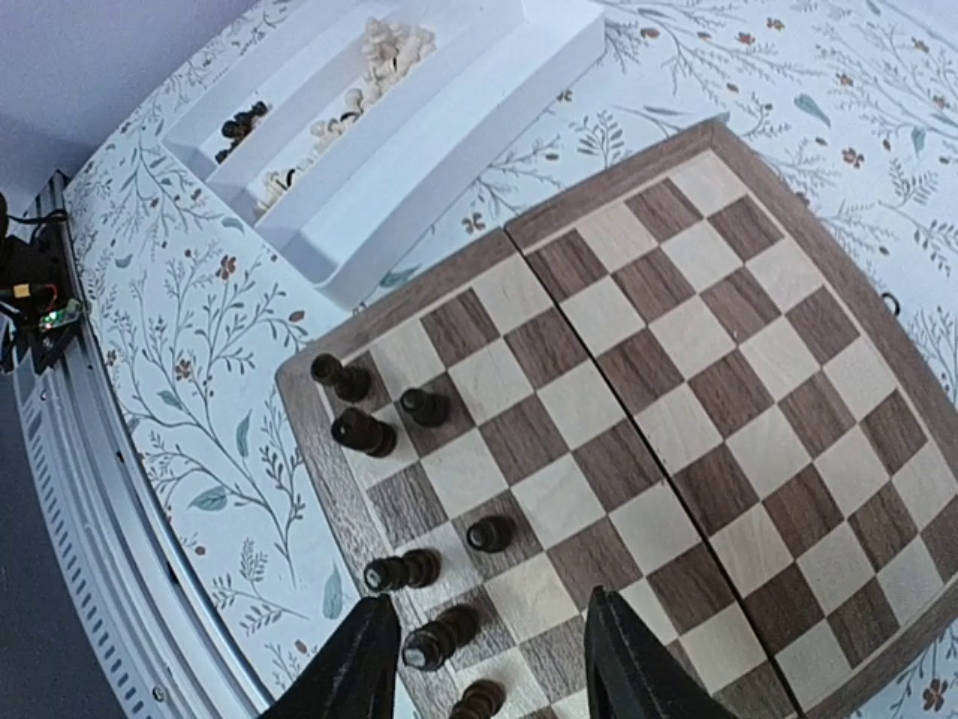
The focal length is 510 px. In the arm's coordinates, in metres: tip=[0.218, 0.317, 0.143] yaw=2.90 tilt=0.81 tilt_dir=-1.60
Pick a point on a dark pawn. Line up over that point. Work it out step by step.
Dark pawn: pixel (434, 643)
Where the gripper would land: (548, 572)
Error right in the picture ≈ -0.033 m
Error up in the picture ≈ -0.021 m
Picture right, in the arm's axes = (cos(yaw), sin(yaw)) = (cos(2.90), sin(2.90)) = (-0.971, 0.239)
Picture up, in the arm's axes = (-sin(yaw), cos(yaw)) = (-0.239, -0.971)
Move = error right × picture right + error up × picture up = -0.033 × (-0.971, 0.239) + (-0.021) × (-0.239, -0.971) = (0.037, 0.013) m
Target = tip + move = (0.218, 0.317) + (0.037, 0.013) = (0.255, 0.330) m
Length of the move = √(0.037² + 0.013²) = 0.039 m
Lined up already (within 0.02 m)? 0.039 ≥ 0.02, so no
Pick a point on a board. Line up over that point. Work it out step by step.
Board: pixel (710, 433)
Where the gripper would land: (548, 572)
Error right in the picture ≈ 0.072 m
Error up in the picture ≈ 0.052 m
Picture right, in the arm's axes = (cos(yaw), sin(yaw)) = (cos(2.90), sin(2.90)) = (-0.971, 0.239)
Picture up, in the arm's axes = (-sin(yaw), cos(yaw)) = (-0.239, -0.971)
Move = error right × picture right + error up × picture up = 0.072 × (-0.971, 0.239) + 0.052 × (-0.239, -0.971) = (-0.082, -0.033) m
Target = tip + move = (0.218, 0.317) + (-0.082, -0.033) = (0.136, 0.284) m
Length of the move = √((-0.082)² + (-0.033)²) = 0.088 m
Lined up already (within 0.02 m)? 0.088 ≥ 0.02, so no
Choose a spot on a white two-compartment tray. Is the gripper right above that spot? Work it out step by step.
White two-compartment tray: pixel (506, 56)
Where the gripper would land: (548, 572)
Error right in the picture ≈ -0.005 m
Error up in the picture ≈ 0.333 m
Picture right, in the arm's axes = (cos(yaw), sin(yaw)) = (cos(2.90), sin(2.90)) = (-0.971, 0.239)
Picture up, in the arm's axes = (-sin(yaw), cos(yaw)) = (-0.239, -0.971)
Move = error right × picture right + error up × picture up = -0.005 × (-0.971, 0.239) + 0.333 × (-0.239, -0.971) = (-0.075, -0.325) m
Target = tip + move = (0.218, 0.317) + (-0.075, -0.325) = (0.143, -0.008) m
Length of the move = √((-0.075)² + (-0.325)²) = 0.334 m
Lined up (within 0.02 m)? 0.334 ≥ 0.02, so no
